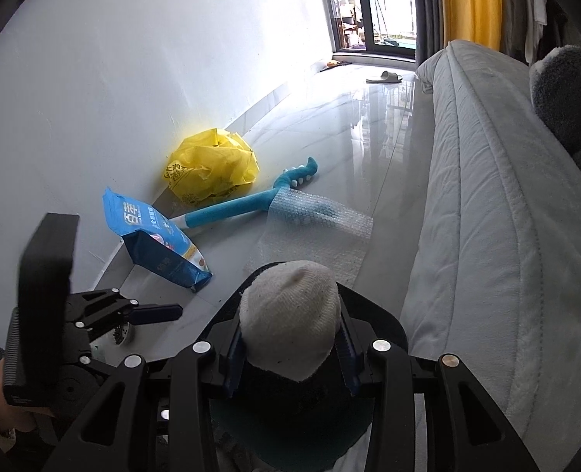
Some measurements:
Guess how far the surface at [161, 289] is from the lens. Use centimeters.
That's 66.7 cm.
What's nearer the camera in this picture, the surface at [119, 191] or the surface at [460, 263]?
The surface at [460, 263] is nearer.
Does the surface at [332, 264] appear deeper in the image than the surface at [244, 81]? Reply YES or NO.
NO
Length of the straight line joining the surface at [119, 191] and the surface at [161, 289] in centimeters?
That's roughly 35.9 cm.
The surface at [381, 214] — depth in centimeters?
I'd estimate 65.4 cm.
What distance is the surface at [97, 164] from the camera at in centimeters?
Somewhere near 53.7 cm.
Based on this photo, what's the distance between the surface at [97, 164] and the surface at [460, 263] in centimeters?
The distance is about 87.1 cm.
